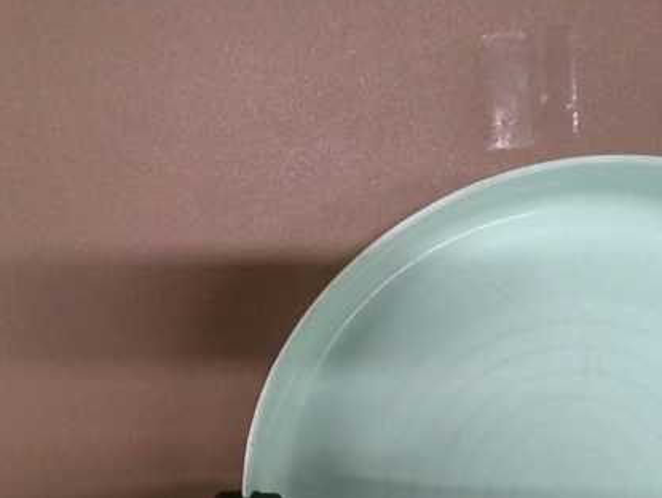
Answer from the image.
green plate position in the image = (535,434)
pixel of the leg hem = Not found
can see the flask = No
